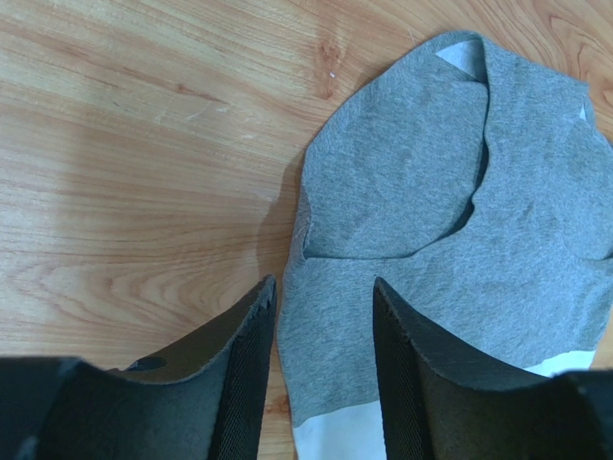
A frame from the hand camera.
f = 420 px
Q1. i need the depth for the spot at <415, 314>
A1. 4.3 inches.

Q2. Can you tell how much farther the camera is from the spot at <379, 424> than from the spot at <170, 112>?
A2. 3.3 inches.

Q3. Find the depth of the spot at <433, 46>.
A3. 8.6 inches.

